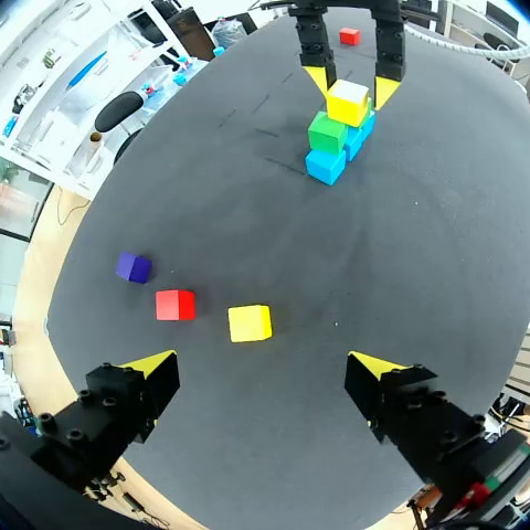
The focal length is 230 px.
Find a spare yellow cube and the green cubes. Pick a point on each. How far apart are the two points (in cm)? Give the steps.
Spare yellow cube: pixel (250, 322), depth ~ 19.3 cm
Green cubes: pixel (327, 131), depth ~ 17.6 cm
Offset across the image ~ 18.2 cm
Depth offset = 19.3 - 17.6 = 1.7 cm
Total distance = sqrt(offset across the image**2 + depth offset**2) = sqrt(18.2**2 + 1.7**2) = 18.3 cm
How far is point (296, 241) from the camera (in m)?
0.23
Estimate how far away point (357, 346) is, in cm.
19.3
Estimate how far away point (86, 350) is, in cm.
28.5
